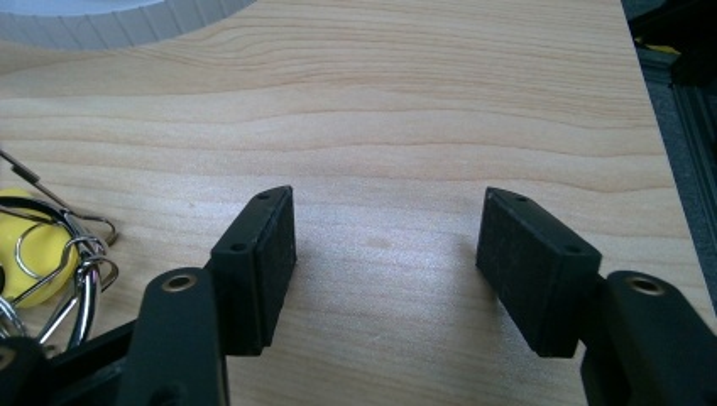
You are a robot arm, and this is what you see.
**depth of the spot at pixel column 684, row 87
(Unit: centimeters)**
Its depth is about 98.4 centimeters.

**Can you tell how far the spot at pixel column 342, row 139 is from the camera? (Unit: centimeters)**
Maybe 12.9 centimeters.

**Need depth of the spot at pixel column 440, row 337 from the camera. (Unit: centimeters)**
I'd say 9.7 centimeters.

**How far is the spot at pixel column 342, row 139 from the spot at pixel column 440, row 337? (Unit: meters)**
They're about 0.071 meters apart.

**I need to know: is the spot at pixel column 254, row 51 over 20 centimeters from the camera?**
No.

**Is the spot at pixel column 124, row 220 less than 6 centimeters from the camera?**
No.

